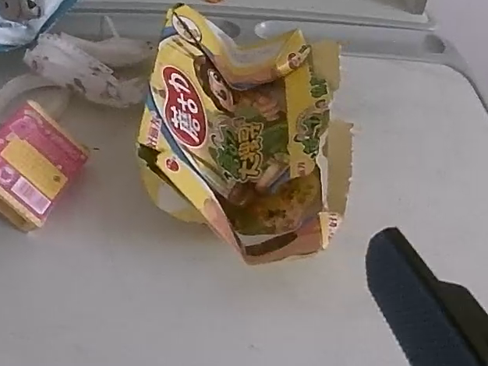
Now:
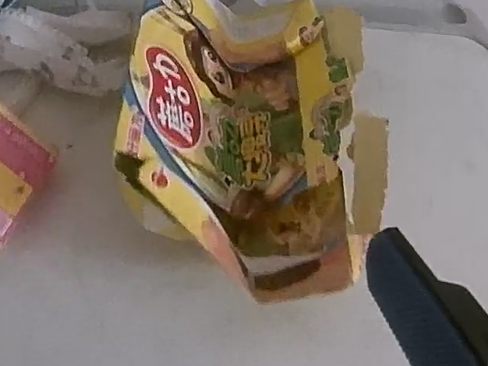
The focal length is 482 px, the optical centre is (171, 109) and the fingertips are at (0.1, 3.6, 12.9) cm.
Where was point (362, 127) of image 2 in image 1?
[334, 131]
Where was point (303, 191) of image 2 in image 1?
[287, 183]
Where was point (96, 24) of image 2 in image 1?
[120, 49]
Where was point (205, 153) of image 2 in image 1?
[209, 152]
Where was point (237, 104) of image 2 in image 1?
[237, 116]
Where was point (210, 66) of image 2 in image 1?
[214, 85]
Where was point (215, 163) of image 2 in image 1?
[217, 161]
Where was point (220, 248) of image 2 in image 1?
[219, 221]
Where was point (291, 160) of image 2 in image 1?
[278, 159]
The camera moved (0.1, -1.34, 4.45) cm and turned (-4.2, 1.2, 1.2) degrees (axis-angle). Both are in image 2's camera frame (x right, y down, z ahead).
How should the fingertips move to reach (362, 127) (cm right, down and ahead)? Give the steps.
Same point in image 1: (334, 131)
Lens distortion: noticeable, but triangulation still works here
Without the rotation = (334, 131) rotated by (4.2, -1.2, -1.2) degrees = (323, 92)
Shift in x = 323 - 362 = -39 px
Pixels from centre = 323 - 171 = 152 px
Depth = (focal length * move right - pixels from centre * move ahead) / shift = (482 * 0.1 - 152 * 4.45) / (-39) = (48.2 - 676.4) / (-39) = -628.2 / (-39) = 16.1 cm
Right of the camera ≈ 6.8 cm
Down from the camera ≈ 0.6 cm
From the fingertips = (right, down, depth) - fingertips = (6.8, 0.6, 16.1) - (0.1, 3.6, 12.9) = (6.7, -3.0, 3.2) cm
Would closing now pinch that exact spot? no
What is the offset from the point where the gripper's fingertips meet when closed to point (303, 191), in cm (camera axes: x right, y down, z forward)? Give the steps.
Same point in image 1: (287, 183)
Lens distortion: small
Without the rotation = (287, 183) rotated by (4.2, -1.2, -1.2) degrees = (277, 145)
Shift in y = 145 - 191 = -46 px
Pixels from centre = 145 - 109 = 36 px
Depth = (focal length * move down - pixels from centre * move ahead) / shift = (482 * (-1.34) - 36 * 4.45) / (-46) = (-645.88 - 160.2) / (-46) = -806.08 / (-46) = 17.5 cm
Right of the camera ≈ 5.0 cm
Down from the camera ≈ 3.1 cm
From the fingertips = (right, down, depth) - fingertips = (5.0, 3.1, 17.5) - (0.1, 3.6, 12.9) = (4.9, -0.5, 4.6) cm
Would closing now pinch that exact spot? no
